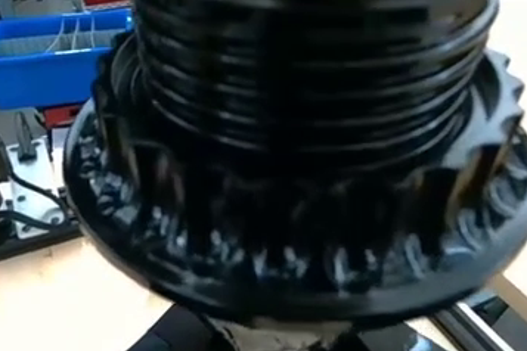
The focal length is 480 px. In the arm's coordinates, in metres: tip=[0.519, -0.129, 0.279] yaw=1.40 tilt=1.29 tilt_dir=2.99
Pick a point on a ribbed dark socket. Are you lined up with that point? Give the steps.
Ribbed dark socket: at (301, 160)
Going straight down, the gripper lands: below the picture
Offset right in the picture ≈ 0.003 m
Offset up in the picture ≈ -0.026 m (as if seen from straight overhead; perspective puts the point's pixel above the landing spot)
Picture right, in the arm's axes = (cos(yaw), sin(yaw)) = (cos(1.40), sin(1.40)) = (0.170, 0.985)
Picture up, in the arm's axes = (-sin(yaw), cos(yaw)) = (-0.985, 0.170)
Move = offset right · picture right + offset up · picture up = 0.003 · (0.170, 0.985) + (-0.026) · (-0.985, 0.170) = (0.026, -0.001) m
Target = tip + move = (0.519, -0.129) + (0.026, -0.001) = (0.545, -0.130) m
Length of the move = √(0.026² + (-0.001)²) = 0.026 m
Lined up (within 0.02 m)? 0.026 ≥ 0.02, so no
